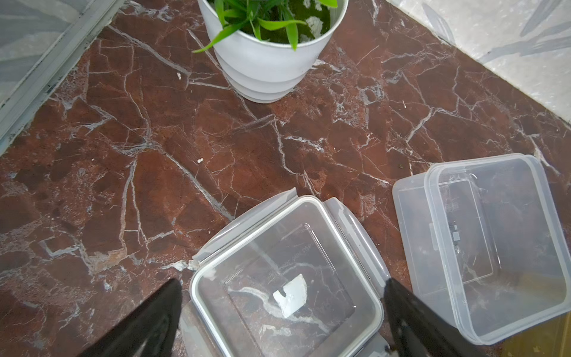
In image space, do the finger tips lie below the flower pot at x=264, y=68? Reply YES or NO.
YES.
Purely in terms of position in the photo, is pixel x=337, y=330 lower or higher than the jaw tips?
Pixel x=337, y=330 is lower in the photo.
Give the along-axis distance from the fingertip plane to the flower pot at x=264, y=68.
13.2 cm along the approach axis.
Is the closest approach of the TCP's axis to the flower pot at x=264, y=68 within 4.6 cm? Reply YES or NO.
NO
